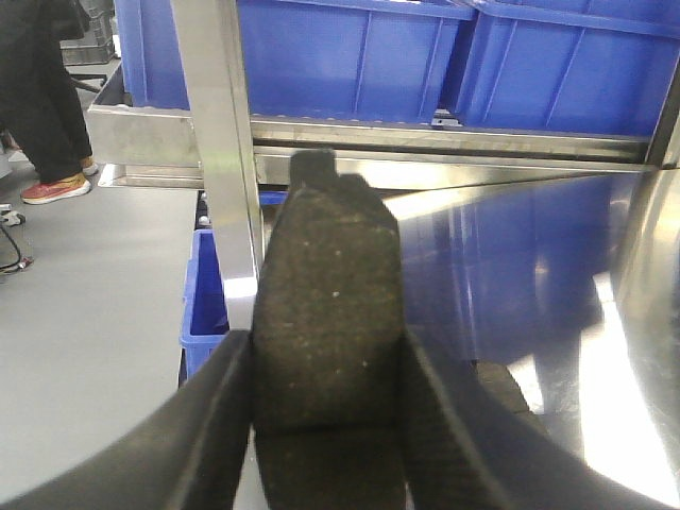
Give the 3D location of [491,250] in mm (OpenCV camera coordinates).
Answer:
(177, 20, 578)

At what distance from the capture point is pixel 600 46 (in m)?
0.723

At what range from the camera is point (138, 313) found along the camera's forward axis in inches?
64.20

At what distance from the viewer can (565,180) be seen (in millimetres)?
720

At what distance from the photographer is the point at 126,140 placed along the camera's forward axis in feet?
2.095

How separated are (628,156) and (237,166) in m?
0.560

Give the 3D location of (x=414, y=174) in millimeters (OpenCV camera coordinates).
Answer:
(111, -75, 691)

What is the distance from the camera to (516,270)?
54.6 centimetres

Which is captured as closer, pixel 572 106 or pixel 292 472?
pixel 292 472

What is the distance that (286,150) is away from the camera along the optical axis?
2.166ft

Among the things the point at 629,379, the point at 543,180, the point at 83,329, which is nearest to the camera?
the point at 629,379

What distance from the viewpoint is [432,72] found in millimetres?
755

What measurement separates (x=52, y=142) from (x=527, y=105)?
6.623 ft

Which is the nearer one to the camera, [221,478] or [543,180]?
[221,478]

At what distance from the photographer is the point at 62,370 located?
144.4cm

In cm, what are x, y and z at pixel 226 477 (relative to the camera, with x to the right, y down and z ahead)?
(-1.7, 4.1, 8.9)

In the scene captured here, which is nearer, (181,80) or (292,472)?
(292,472)

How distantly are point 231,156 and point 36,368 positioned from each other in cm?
117.8

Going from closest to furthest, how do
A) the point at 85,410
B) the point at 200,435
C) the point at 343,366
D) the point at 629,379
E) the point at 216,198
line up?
the point at 200,435 < the point at 343,366 < the point at 629,379 < the point at 216,198 < the point at 85,410

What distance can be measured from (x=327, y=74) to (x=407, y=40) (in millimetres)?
117

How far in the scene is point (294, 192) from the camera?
11.1 centimetres

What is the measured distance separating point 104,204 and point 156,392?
3.566ft

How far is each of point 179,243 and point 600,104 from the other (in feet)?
5.008
